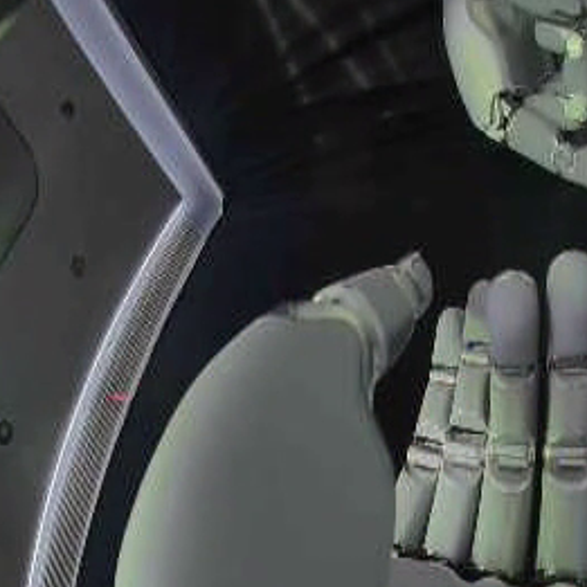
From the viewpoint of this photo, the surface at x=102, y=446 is 127.0 centimetres away.
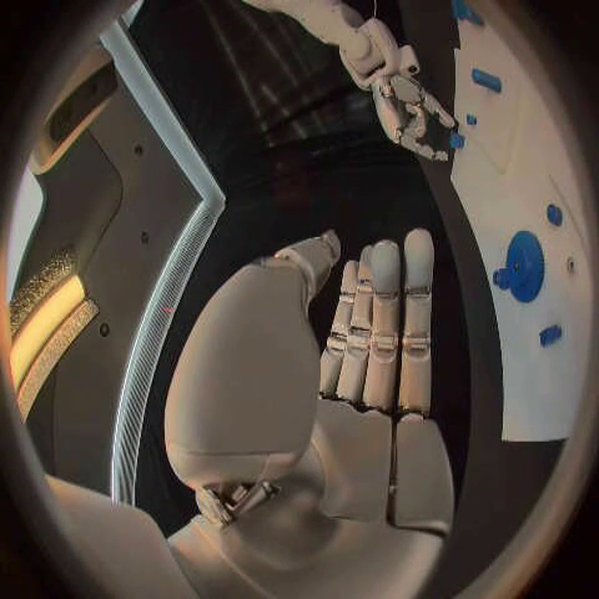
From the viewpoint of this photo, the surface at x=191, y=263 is 138.7 centimetres away.
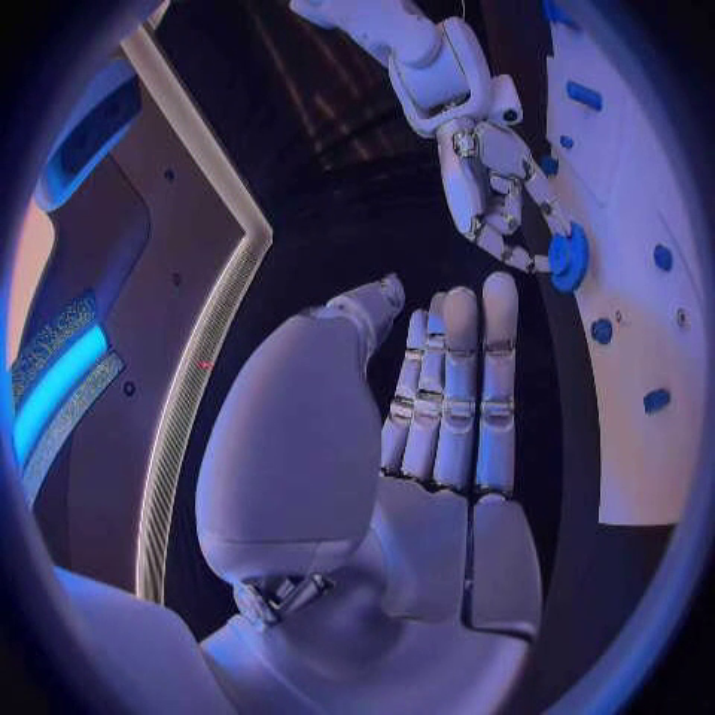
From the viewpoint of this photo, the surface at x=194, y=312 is 115.6 centimetres away.
